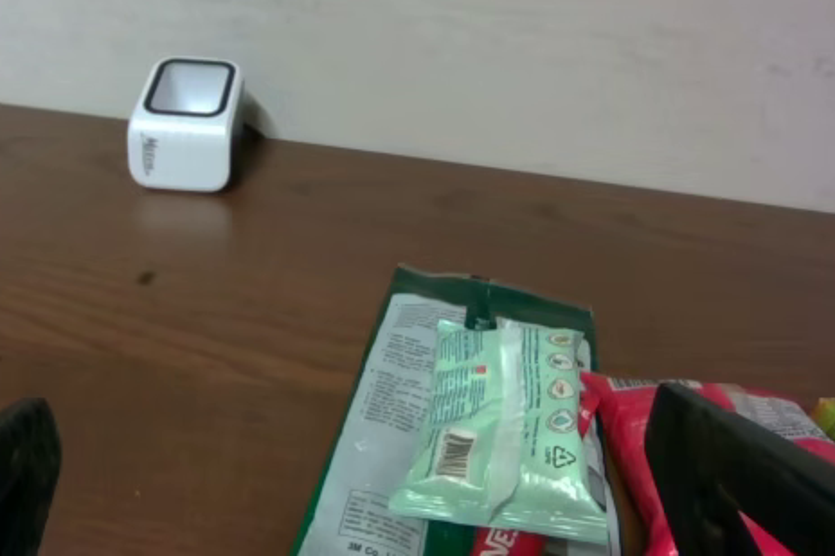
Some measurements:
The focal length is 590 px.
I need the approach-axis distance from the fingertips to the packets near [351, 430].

15.2 centimeters

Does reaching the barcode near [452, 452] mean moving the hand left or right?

right

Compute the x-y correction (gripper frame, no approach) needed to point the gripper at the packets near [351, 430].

right by 0.4 centimeters, down by 14.1 centimeters

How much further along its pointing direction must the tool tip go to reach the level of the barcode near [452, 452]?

12.5 centimeters

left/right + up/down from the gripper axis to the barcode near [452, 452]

right by 4.9 centimeters, down by 12.8 centimeters

